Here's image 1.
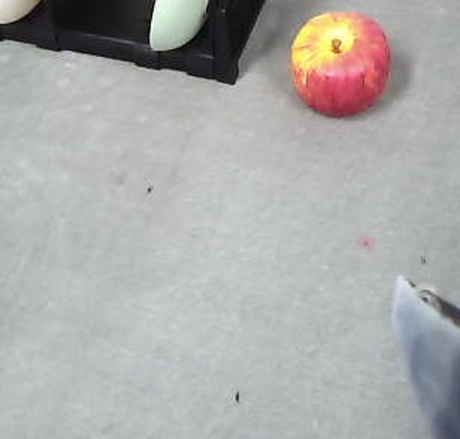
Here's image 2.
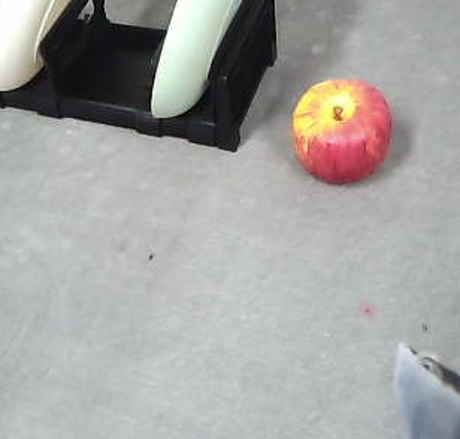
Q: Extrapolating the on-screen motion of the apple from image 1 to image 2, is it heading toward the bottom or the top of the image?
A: the bottom
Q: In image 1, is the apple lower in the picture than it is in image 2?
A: no
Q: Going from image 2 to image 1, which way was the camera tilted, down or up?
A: down
